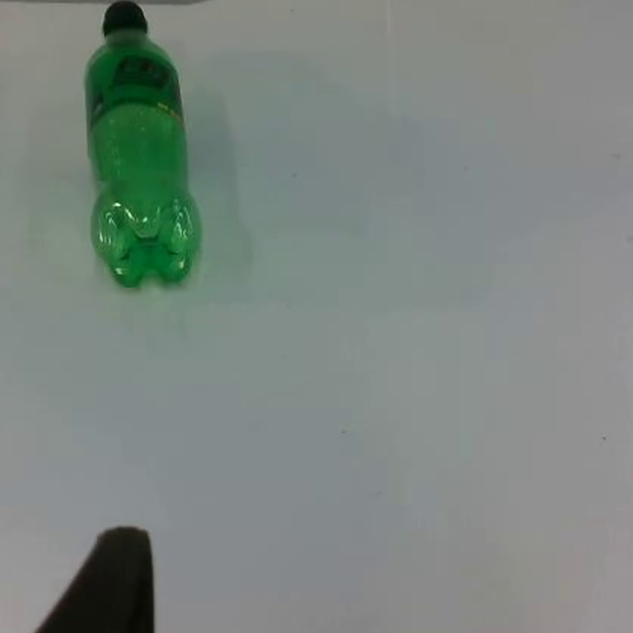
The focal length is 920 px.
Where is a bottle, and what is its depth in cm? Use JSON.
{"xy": [144, 212], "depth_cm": 49.9}
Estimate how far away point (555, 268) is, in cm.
52.4
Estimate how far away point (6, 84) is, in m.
0.657
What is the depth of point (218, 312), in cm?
51.1
